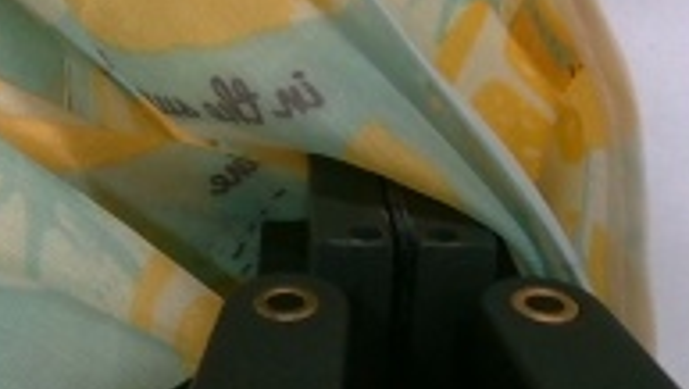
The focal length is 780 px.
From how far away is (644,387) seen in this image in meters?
0.064

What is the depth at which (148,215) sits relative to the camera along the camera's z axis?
0.099 metres

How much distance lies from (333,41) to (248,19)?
1.0 cm

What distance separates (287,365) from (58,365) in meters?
0.034

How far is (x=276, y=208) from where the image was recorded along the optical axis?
3.88 inches

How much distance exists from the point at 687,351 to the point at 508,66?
51mm

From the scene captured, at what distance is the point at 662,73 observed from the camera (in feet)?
0.426

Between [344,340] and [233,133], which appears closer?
[344,340]

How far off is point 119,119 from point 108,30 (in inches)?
0.48

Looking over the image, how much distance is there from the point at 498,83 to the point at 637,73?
0.046 meters

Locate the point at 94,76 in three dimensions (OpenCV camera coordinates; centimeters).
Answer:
(-3.3, -1.5, 9.9)

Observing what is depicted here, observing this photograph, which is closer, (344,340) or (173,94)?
(344,340)

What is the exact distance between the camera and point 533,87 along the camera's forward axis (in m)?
0.097

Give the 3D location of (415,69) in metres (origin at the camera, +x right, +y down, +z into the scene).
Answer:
(0.008, -0.014, 0.088)

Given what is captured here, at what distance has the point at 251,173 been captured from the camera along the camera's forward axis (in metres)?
0.097

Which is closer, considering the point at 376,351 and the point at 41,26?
the point at 376,351

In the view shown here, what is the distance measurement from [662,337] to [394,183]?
0.049 m

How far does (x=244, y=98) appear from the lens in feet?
0.295

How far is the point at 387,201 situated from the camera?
8.9 centimetres

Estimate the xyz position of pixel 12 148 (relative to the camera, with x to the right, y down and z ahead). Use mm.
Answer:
(-41, -6, 93)

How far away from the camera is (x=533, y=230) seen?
0.288 feet
